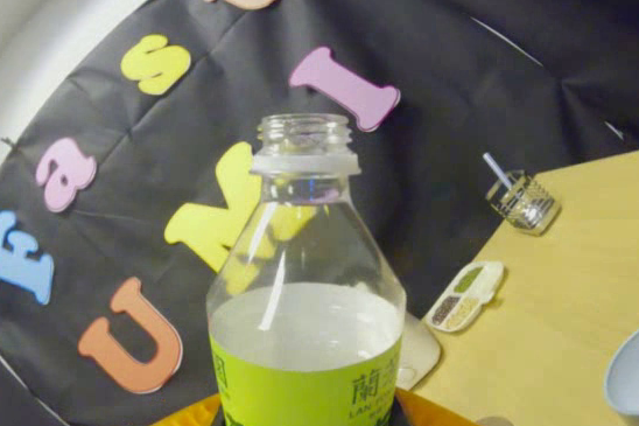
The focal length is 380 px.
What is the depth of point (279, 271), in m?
0.09
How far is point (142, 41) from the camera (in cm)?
86.8
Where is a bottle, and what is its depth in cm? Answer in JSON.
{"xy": [308, 294], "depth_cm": 9.3}
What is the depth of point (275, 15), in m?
0.86
